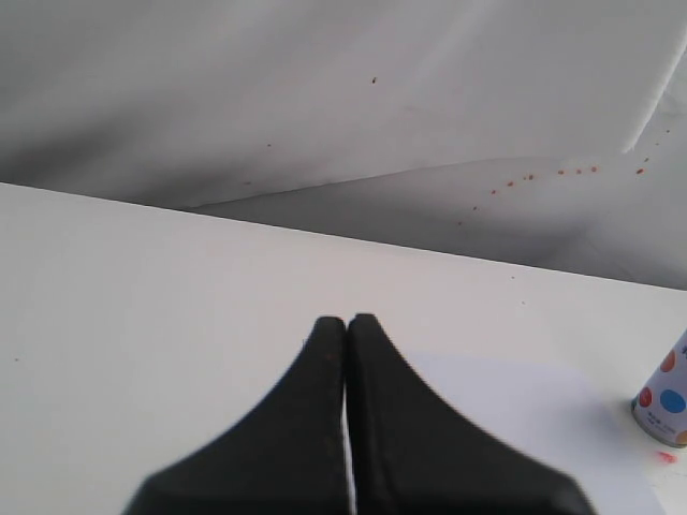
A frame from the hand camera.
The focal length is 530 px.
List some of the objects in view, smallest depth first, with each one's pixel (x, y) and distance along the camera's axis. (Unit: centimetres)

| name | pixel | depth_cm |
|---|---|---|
| white polka dot cup | [660, 408] | 52.0 |
| white paper sheet | [553, 415] | 52.8 |

